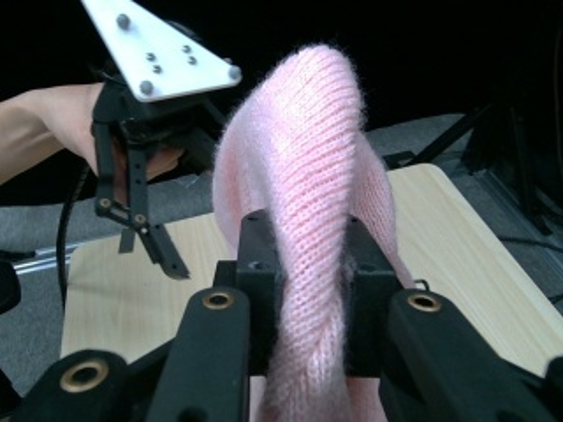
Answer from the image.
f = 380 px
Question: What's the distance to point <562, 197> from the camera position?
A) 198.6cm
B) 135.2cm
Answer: B)

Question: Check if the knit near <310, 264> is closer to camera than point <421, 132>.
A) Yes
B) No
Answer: A)

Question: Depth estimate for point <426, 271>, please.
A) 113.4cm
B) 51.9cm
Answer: B)

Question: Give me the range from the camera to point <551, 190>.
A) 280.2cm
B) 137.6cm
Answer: B)

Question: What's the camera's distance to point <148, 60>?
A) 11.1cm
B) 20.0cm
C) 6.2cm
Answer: B)

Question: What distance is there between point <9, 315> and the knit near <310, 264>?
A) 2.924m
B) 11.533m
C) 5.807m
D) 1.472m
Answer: D)

